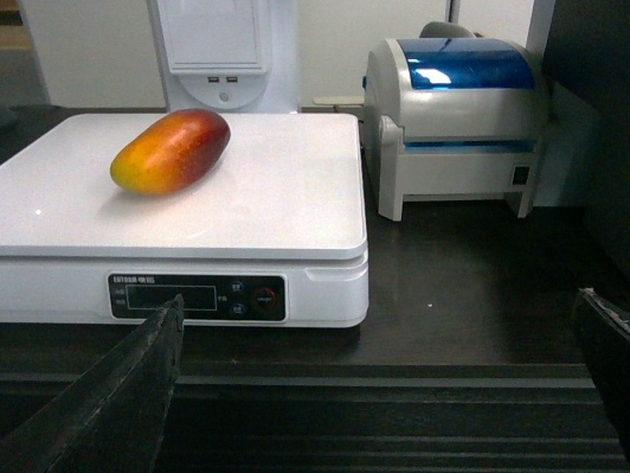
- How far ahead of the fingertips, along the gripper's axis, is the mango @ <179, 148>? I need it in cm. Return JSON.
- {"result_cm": 28.2}
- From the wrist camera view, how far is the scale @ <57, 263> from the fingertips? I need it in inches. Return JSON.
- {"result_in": 13.0}
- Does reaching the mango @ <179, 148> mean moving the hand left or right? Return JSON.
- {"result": "left"}
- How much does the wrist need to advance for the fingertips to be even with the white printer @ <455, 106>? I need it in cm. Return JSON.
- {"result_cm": 38.4}
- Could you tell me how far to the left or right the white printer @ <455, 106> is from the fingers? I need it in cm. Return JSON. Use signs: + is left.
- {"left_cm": -11.0}
